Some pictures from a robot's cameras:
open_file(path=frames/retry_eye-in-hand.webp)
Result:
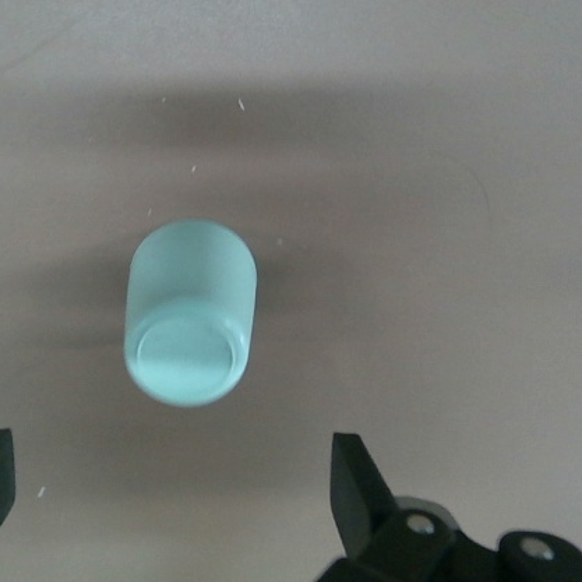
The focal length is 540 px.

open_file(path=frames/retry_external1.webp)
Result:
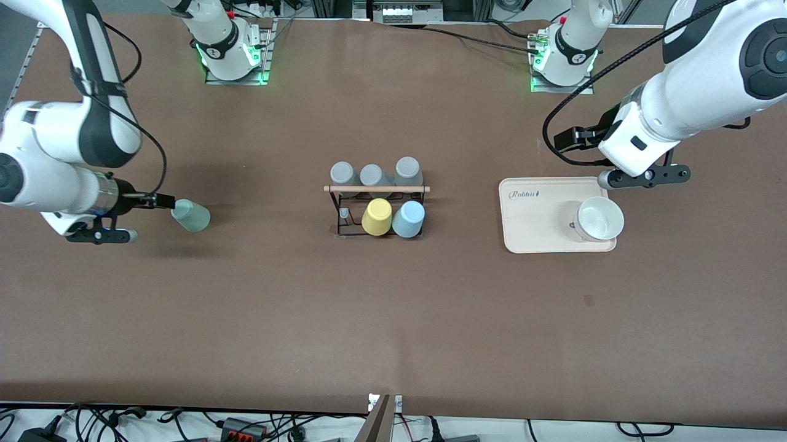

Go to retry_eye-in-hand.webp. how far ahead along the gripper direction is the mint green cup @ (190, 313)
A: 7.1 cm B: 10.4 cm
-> A
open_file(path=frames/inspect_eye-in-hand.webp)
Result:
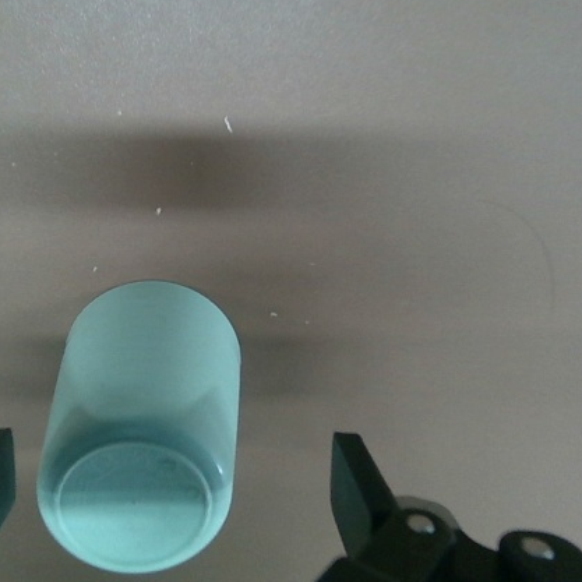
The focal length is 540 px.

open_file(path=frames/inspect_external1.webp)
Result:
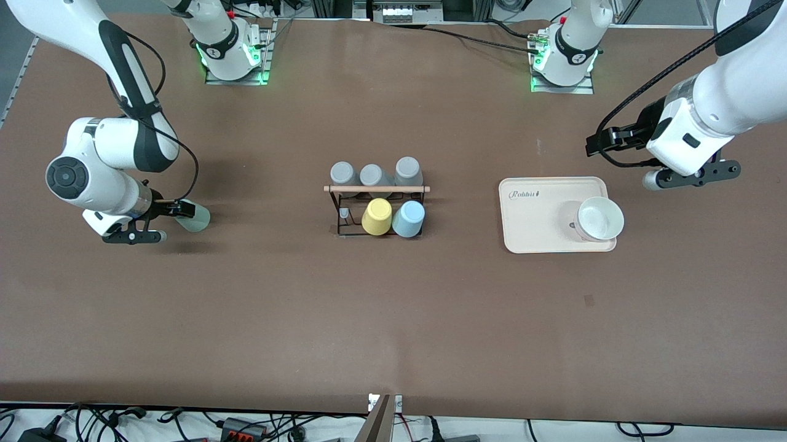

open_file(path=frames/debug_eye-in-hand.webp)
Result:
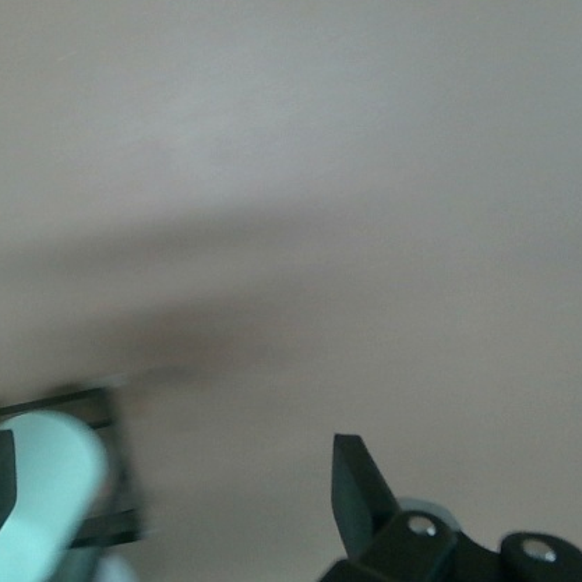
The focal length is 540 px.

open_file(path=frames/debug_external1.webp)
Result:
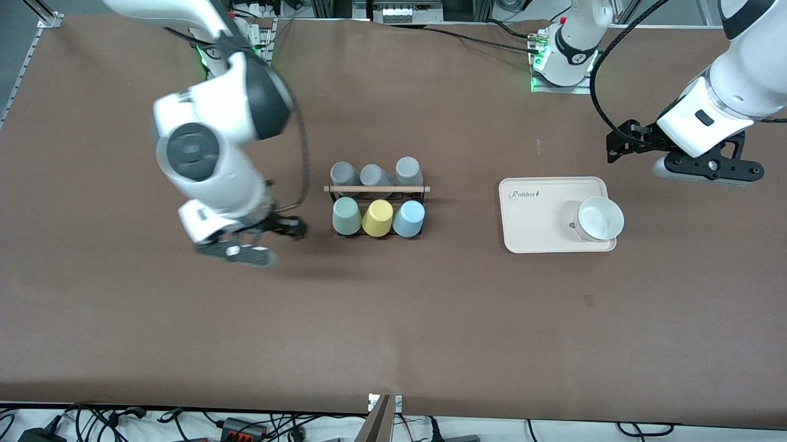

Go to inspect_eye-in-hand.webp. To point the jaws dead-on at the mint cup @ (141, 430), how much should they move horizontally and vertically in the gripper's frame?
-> left 0.9 cm; up 1.3 cm
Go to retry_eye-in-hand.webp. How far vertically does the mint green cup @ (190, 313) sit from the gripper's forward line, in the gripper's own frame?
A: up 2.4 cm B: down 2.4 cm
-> A
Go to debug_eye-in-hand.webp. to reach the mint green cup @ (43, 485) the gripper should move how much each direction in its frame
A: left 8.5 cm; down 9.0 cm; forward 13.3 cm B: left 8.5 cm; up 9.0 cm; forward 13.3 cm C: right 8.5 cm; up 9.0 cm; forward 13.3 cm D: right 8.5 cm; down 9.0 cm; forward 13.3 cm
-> A
